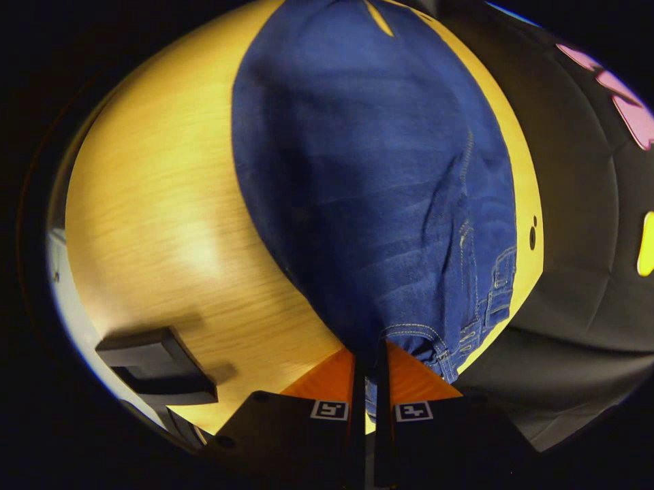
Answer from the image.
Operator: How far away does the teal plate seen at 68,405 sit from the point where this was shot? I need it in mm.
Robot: no teal plate visible
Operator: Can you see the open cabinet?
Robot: no
Operator: Let me check the distance from the surface at 411,346 to the jeans seen at 375,177. I need it in mm.
Robot: 125 mm
